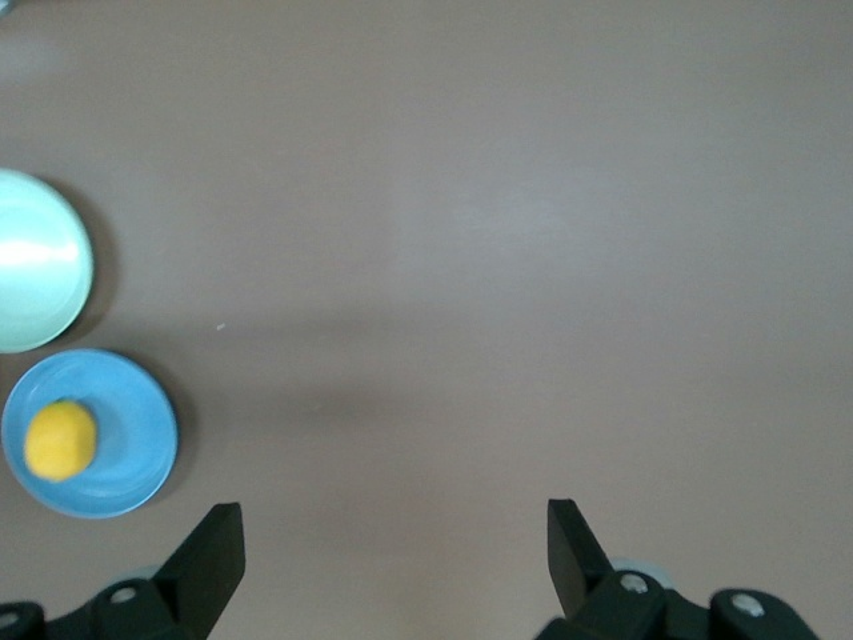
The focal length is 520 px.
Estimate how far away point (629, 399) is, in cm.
59.9
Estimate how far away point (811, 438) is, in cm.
60.2
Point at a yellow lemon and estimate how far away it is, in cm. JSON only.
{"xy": [60, 434], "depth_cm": 55.1}
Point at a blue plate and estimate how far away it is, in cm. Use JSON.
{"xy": [125, 400], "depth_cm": 59.8}
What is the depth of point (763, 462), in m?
0.606
